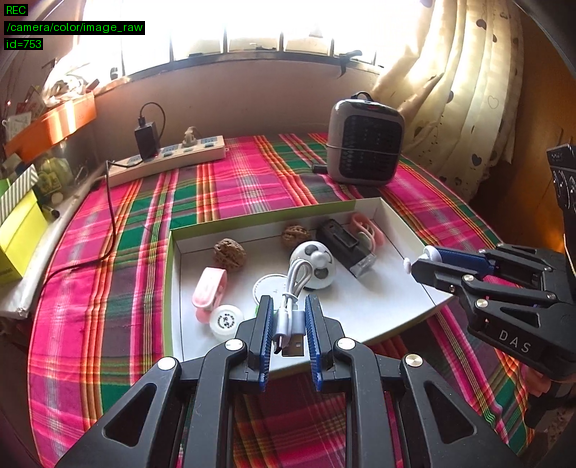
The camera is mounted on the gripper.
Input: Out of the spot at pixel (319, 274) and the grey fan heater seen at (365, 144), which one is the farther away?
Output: The grey fan heater seen at (365, 144).
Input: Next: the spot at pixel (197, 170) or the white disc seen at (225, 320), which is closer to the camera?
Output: The white disc seen at (225, 320).
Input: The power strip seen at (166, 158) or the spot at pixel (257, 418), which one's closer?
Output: The spot at pixel (257, 418).
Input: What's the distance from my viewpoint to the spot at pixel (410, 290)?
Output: 7.8 in.
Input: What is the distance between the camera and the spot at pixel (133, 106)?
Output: 15.0 in.
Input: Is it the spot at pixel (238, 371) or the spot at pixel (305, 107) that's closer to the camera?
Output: The spot at pixel (238, 371).
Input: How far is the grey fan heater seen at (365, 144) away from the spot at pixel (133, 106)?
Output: 21.8 in.
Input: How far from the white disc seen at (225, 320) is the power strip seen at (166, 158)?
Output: 13.4 in.
